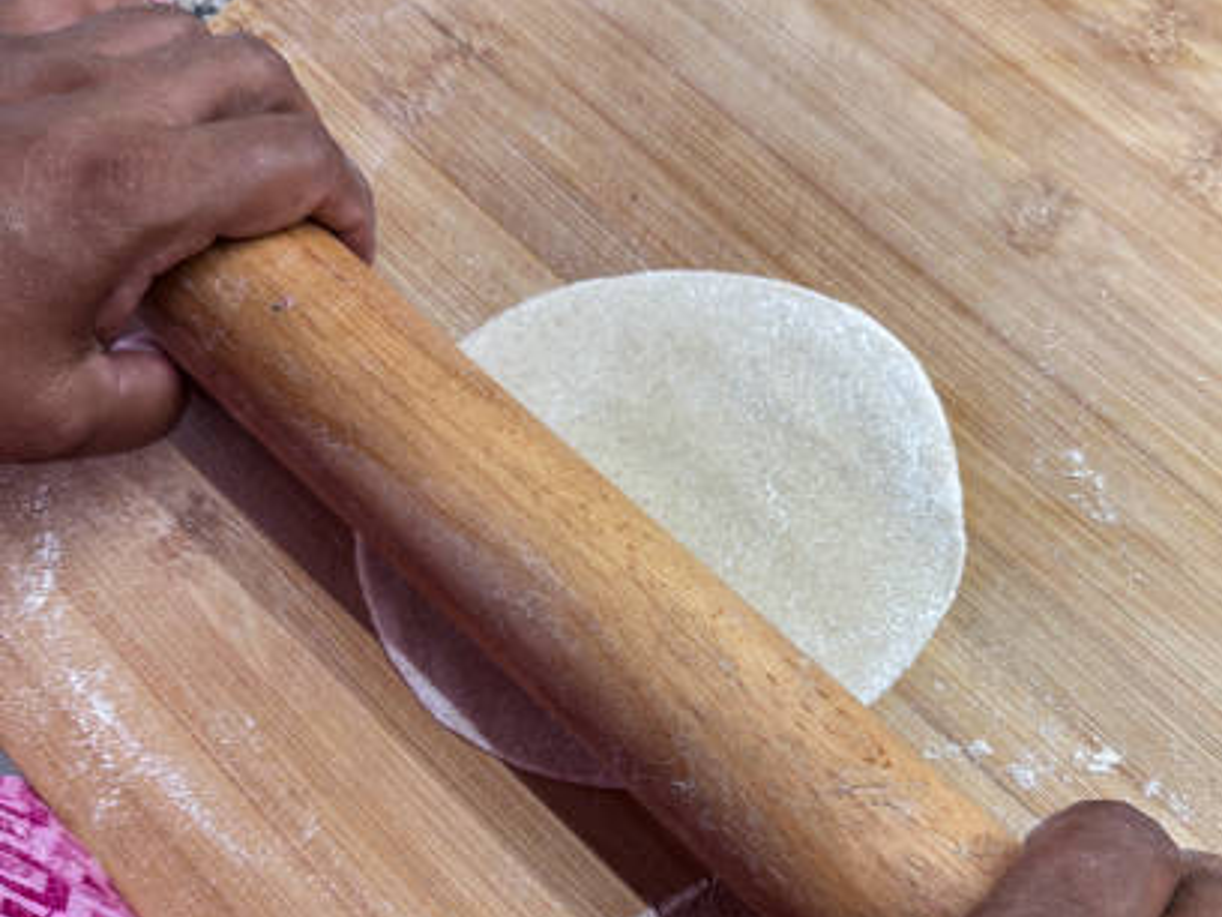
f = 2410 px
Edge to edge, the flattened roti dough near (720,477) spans 134mm.
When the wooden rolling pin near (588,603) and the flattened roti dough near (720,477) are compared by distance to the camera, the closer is the wooden rolling pin.
